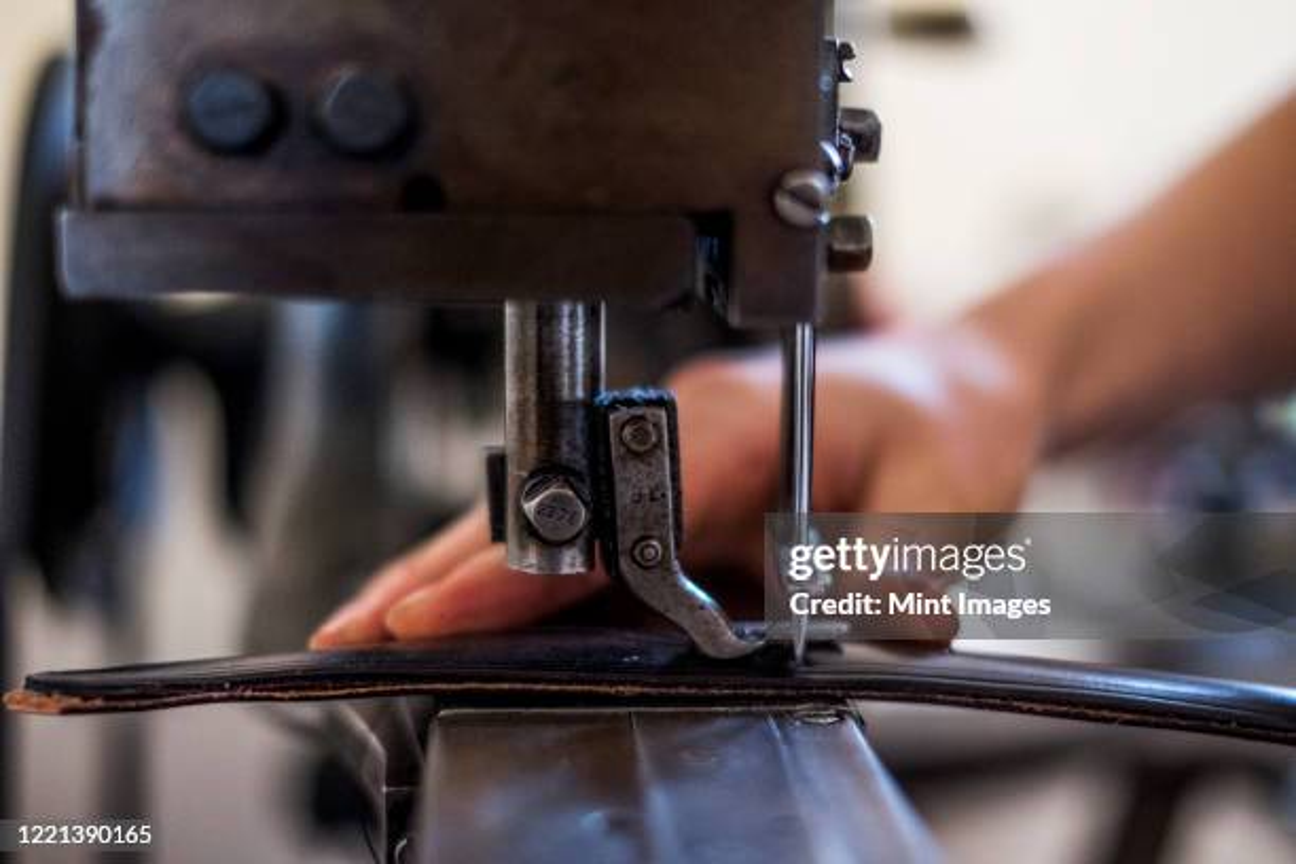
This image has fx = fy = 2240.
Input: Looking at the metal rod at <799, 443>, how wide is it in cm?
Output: about 0.5 centimetres
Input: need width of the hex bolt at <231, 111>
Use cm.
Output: about 1.6 centimetres
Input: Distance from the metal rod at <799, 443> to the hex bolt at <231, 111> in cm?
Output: about 13.4 centimetres
